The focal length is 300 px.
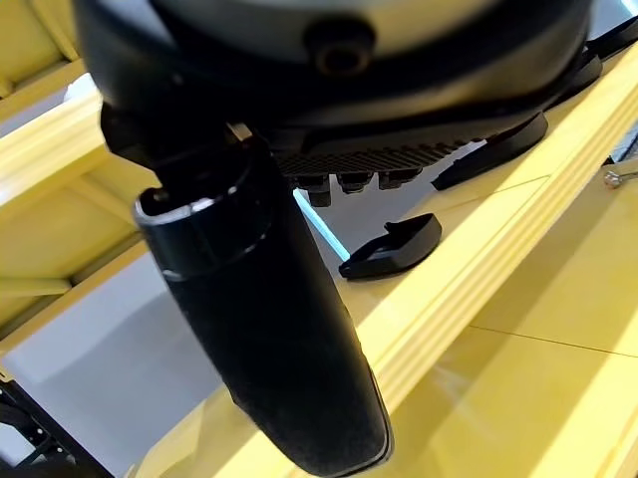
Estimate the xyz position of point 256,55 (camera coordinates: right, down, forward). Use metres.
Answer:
(-0.009, -0.027, 0.043)

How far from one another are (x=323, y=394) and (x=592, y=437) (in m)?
0.548

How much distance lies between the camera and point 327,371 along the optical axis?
65mm

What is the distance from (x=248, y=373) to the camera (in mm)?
63

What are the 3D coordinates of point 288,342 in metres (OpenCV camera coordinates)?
(-0.006, 0.020, 0.061)

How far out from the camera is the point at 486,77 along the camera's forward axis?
0.150ft

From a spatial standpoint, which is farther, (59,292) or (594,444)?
(59,292)

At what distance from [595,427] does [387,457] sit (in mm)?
519

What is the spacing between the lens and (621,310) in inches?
20.44

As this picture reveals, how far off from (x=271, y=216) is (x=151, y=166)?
2.4 centimetres

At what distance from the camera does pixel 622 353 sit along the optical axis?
1.512 feet

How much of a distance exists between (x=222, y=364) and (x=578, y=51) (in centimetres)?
8.4

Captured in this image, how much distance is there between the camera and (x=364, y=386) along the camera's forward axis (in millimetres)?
74

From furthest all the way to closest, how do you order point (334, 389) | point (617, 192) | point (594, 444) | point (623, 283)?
point (617, 192) → point (623, 283) → point (594, 444) → point (334, 389)

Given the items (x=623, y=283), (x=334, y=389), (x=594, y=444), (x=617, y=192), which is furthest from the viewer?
(x=617, y=192)

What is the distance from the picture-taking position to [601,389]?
440 millimetres

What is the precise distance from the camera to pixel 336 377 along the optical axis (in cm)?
6.7

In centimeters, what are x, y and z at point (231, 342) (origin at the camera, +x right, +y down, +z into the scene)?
(-1.7, 1.9, 6.0)

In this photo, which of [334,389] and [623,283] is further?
[623,283]

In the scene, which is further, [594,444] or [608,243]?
[608,243]

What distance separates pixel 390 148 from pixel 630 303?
2.331 ft

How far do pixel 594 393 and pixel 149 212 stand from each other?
2.074 feet

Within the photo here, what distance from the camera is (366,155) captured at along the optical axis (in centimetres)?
6.4
